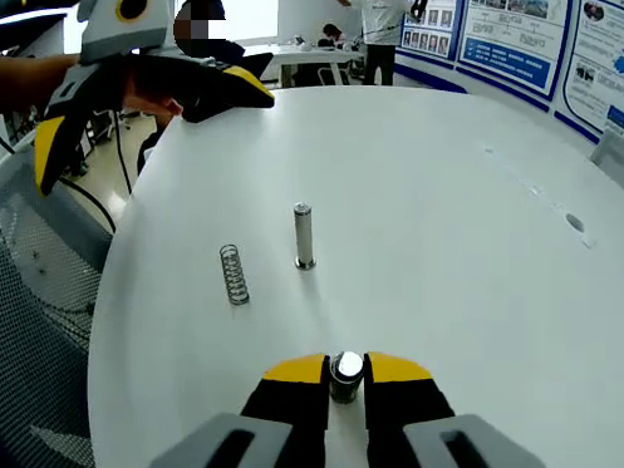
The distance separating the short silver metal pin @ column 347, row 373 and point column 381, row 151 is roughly 32.9 centimeters.
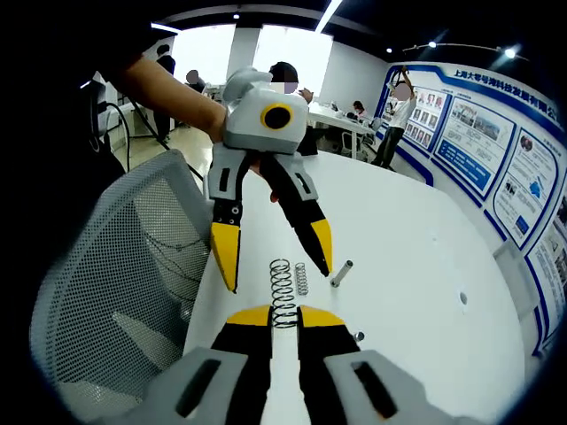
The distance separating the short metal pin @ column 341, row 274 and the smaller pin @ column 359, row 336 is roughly 10.7 centimeters.
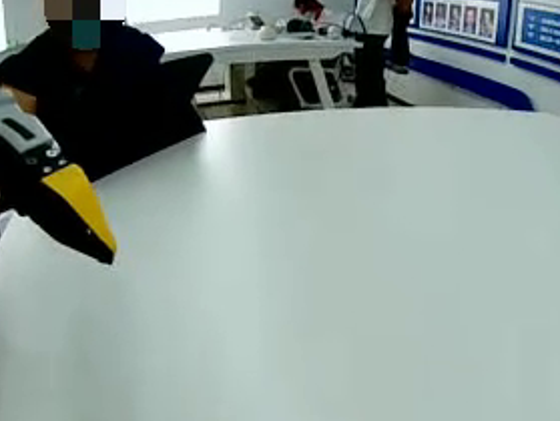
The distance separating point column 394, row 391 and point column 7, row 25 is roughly 504.7 centimeters.
